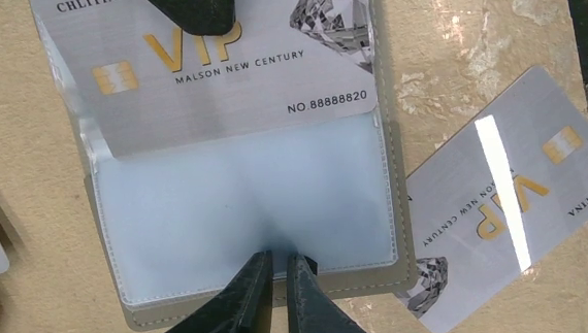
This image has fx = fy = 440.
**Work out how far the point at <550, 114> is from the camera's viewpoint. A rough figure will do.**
14 cm, roughly.

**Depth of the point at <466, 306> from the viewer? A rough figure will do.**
Maybe 16 cm.

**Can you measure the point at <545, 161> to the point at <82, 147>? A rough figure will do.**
They're about 15 cm apart.

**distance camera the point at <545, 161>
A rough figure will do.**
Estimated at 14 cm.

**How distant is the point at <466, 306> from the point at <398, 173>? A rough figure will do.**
About 6 cm.

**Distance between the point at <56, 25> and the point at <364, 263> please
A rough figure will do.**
My estimate is 12 cm.

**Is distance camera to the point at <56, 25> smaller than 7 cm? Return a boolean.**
False

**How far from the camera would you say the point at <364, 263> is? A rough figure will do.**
Somewhere near 15 cm.

